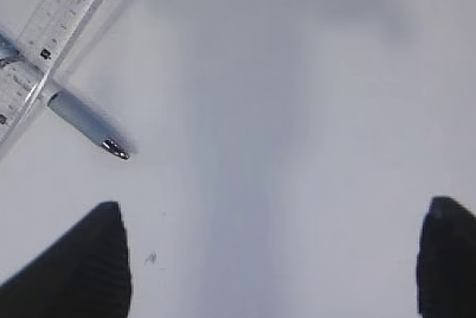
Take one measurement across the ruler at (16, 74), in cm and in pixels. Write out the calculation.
True span ≈ 2.7 cm
Edges: (2, 65), (40, 89)
Apparent span = √((40 - 2)² + (89 - 65)²) = 45 px
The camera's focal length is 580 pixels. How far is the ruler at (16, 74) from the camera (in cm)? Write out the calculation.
Distance = focal length · true span / apparent span = 580 · 2.7 / 45 = 34.8 cm
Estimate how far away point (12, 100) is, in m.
0.343
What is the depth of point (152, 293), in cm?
34.5
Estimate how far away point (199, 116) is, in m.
0.336
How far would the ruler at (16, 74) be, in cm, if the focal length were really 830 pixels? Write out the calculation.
Distance = focal length · true span / apparent span = 830 · 2.7 / 45 = 49.8 cm
